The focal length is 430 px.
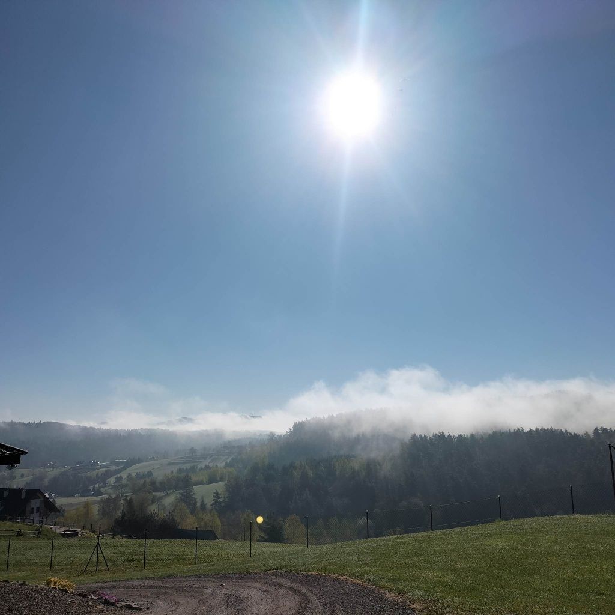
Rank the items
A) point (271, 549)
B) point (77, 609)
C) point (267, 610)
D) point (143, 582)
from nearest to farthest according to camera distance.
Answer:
1. point (77, 609)
2. point (267, 610)
3. point (143, 582)
4. point (271, 549)

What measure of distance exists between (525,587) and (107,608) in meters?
15.4

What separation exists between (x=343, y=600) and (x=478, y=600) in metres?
5.23

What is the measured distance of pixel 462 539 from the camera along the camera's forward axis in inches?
1093

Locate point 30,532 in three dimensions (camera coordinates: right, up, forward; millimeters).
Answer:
(-42137, -34194, 65875)

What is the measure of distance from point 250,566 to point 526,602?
19.5 m

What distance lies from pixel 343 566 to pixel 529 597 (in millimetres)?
11659

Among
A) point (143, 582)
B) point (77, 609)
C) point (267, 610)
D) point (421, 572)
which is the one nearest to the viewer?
point (77, 609)

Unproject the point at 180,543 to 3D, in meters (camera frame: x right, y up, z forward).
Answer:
(-16.24, -30.14, 55.41)

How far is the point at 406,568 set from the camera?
2114cm

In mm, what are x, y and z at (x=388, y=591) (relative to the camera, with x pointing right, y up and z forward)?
(3301, -11512, 17578)

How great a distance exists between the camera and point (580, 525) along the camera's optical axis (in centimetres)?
2906

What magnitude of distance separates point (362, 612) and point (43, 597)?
10.8 m

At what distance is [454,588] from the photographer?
1639 centimetres

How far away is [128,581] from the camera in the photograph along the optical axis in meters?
25.9

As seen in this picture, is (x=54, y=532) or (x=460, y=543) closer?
(x=460, y=543)

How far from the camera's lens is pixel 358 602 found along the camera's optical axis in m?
16.6

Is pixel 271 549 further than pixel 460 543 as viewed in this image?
Yes

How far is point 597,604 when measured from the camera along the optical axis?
45.4 ft

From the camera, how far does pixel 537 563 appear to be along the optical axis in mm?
19625

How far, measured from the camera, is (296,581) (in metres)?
21.9

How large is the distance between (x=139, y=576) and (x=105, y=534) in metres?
56.5

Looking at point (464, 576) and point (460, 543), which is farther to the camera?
point (460, 543)
